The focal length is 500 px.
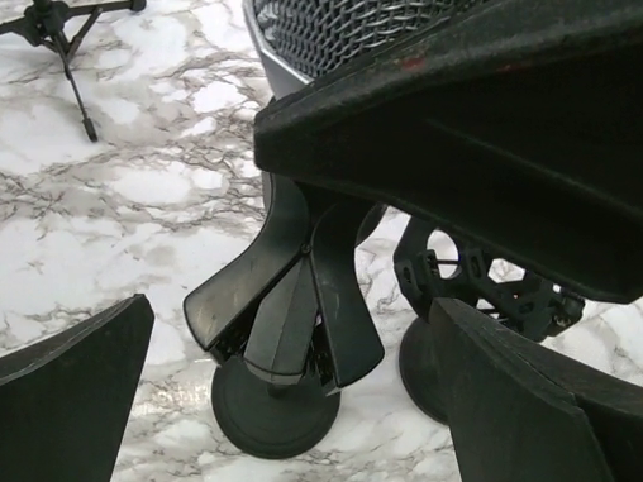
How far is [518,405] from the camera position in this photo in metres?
0.088

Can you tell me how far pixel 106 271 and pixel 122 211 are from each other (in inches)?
2.43

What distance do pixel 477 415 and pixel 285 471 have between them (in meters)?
0.335

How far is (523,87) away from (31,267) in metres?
0.477

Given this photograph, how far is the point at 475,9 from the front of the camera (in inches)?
2.83

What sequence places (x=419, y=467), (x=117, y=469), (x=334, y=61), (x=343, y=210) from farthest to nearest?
(x=419, y=467) > (x=117, y=469) > (x=343, y=210) > (x=334, y=61)

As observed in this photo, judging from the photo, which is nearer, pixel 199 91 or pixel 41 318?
pixel 41 318

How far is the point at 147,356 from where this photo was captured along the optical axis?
1.395 ft

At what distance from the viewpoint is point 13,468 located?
0.079m

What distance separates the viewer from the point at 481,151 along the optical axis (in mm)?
82

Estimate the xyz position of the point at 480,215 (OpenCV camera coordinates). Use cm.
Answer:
(3.1, -0.5, 9.6)

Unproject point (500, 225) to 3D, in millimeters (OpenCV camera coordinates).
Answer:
(34, -3, 96)

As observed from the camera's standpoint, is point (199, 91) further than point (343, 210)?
Yes

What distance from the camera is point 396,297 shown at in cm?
47.1

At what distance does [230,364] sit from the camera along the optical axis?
41.7 cm

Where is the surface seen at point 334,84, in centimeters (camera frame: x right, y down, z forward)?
(0.2, -2.7, 8.6)

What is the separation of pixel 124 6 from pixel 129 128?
15.9cm

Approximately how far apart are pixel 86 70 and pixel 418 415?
49.4 cm

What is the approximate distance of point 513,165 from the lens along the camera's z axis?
0.268 ft

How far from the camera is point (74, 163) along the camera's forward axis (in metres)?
0.491

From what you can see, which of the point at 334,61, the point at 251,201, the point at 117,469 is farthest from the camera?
the point at 251,201

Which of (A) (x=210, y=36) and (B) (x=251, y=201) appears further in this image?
(A) (x=210, y=36)

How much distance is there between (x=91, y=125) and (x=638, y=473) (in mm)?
536
